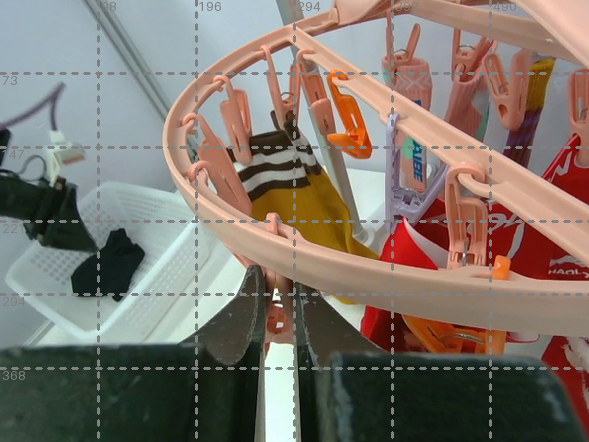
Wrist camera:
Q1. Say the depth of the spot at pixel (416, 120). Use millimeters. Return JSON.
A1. {"result_mm": 164}

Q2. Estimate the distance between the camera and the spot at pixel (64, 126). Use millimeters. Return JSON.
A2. {"result_mm": 734}

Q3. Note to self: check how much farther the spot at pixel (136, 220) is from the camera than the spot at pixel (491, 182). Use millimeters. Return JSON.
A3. {"result_mm": 665}

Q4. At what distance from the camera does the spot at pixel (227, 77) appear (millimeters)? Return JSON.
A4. {"result_mm": 248}

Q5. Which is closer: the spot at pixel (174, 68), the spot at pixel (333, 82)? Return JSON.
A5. {"result": "spot at pixel (333, 82)"}

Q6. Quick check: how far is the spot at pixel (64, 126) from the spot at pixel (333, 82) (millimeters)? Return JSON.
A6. {"result_mm": 714}

